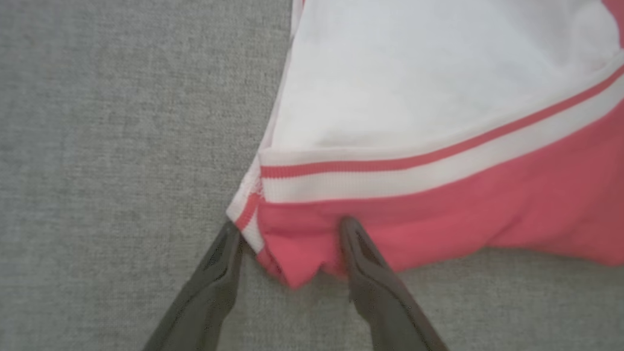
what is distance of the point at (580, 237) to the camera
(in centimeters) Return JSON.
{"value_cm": 11.0}
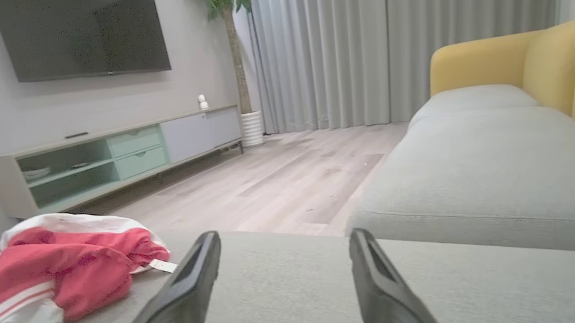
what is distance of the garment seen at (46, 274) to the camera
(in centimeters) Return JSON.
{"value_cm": 34.0}
